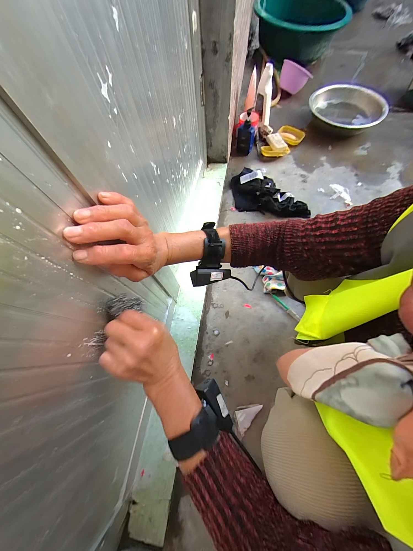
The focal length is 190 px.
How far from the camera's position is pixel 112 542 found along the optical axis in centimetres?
39.1

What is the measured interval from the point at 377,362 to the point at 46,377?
28.4 centimetres

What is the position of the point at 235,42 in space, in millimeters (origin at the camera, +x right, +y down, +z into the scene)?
(82, -658, 537)

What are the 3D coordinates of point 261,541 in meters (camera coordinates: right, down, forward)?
(0.053, 0.253, 0.180)

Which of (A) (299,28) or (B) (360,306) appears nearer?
(B) (360,306)

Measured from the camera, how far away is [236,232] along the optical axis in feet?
1.035

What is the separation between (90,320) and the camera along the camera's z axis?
22.4 cm

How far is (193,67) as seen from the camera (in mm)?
504

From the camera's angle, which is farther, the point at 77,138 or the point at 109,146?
the point at 109,146

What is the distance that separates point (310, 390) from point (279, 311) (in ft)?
1.401

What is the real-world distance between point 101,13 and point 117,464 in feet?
2.193

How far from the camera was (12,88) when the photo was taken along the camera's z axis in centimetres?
11.4

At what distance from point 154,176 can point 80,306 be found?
11.76 inches

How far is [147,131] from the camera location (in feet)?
1.086

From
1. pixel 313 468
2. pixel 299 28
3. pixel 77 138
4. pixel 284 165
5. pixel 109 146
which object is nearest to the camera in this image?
pixel 77 138

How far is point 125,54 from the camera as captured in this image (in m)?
0.249

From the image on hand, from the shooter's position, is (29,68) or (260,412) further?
(260,412)

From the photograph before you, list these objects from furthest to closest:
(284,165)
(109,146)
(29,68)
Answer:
(284,165) → (109,146) → (29,68)

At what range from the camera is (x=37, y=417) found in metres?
0.173

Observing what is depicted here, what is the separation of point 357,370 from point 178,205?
540mm

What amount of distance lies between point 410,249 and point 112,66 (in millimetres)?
384

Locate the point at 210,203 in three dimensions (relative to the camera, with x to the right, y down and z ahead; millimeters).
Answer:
(19, -325, 852)

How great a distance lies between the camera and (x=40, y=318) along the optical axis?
0.530 ft
